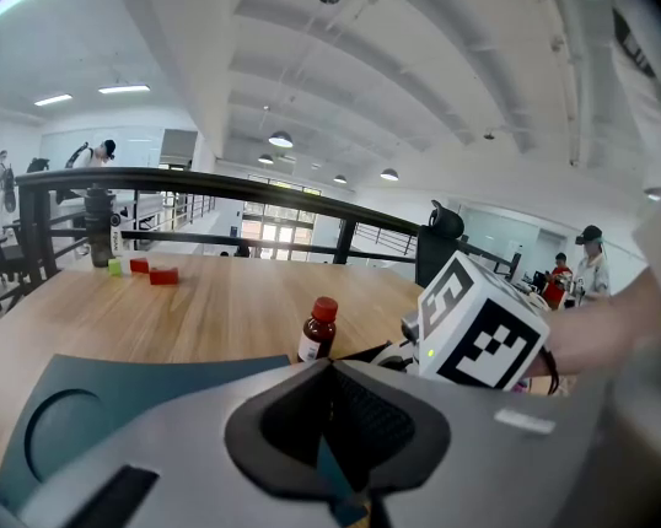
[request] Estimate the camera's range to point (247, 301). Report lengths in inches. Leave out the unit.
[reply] 14.4
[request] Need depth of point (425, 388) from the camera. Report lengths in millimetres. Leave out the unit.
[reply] 63
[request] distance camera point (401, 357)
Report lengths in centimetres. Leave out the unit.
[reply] 17.0
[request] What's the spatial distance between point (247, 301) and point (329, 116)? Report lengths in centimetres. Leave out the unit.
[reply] 540.5
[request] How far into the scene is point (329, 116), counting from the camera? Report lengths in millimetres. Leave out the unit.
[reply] 4081
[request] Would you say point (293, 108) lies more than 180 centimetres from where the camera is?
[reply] yes
